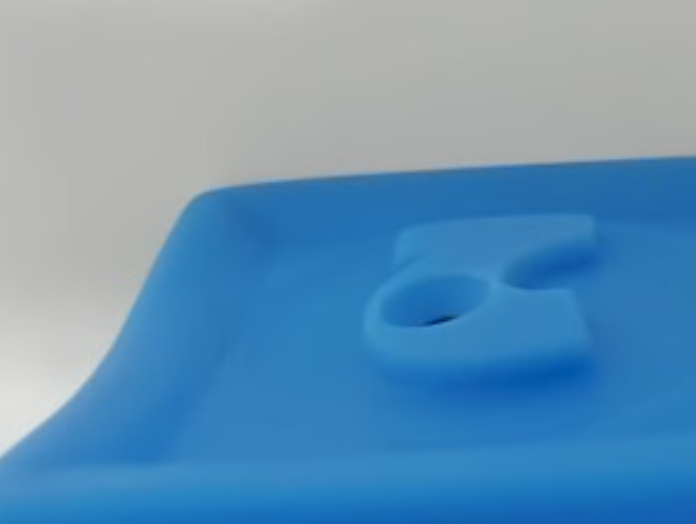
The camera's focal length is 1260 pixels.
Is the spot at pixel <457, 400> more than 20 centimeters from where the picture was taken?
no

The spot at pixel <477, 288> further away than the spot at pixel <11, 96>?
no

the depth at the spot at pixel <647, 33>?
roughly 10.4 centimeters

Length of the straight line joining the spot at pixel <6, 170> and the spot at pixel <435, 263>?
roughly 4.3 centimeters

